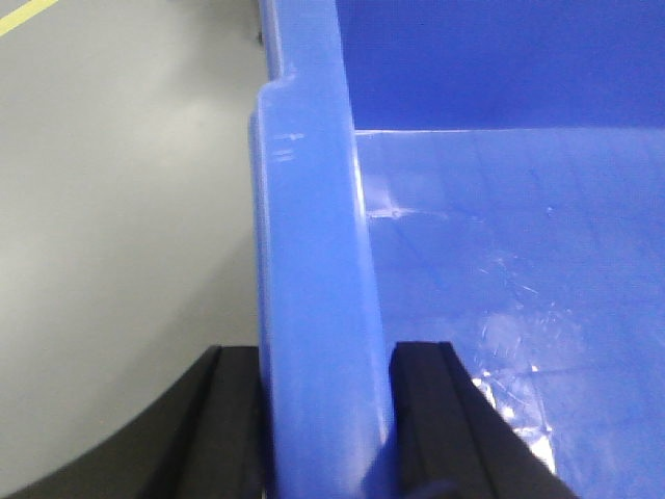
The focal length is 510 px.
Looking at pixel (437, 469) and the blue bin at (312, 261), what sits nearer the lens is pixel (437, 469).
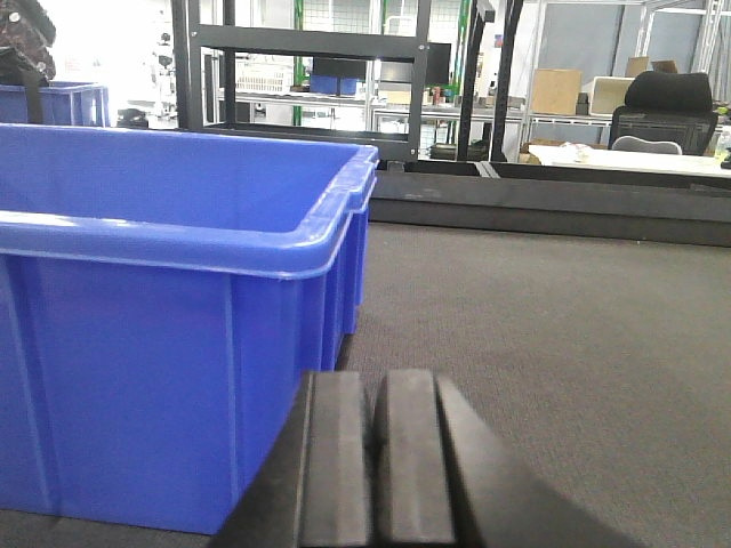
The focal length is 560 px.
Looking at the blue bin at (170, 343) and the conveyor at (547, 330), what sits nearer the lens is the blue bin.
